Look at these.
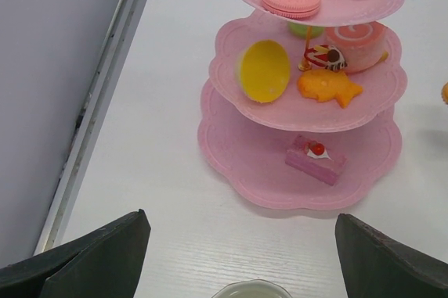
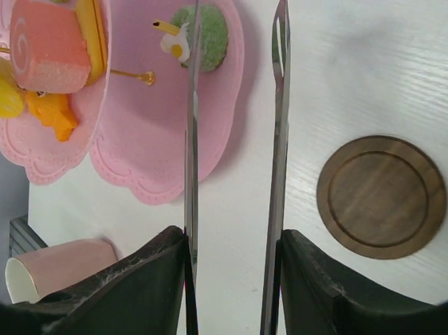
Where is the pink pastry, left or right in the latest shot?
Left
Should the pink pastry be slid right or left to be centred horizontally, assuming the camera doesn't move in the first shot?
Left
